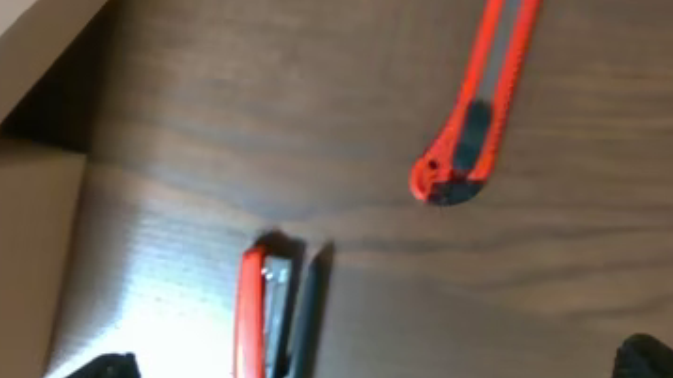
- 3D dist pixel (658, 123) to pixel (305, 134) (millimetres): 182
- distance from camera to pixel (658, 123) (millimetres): 305
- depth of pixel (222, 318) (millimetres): 338
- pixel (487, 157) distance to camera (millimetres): 307
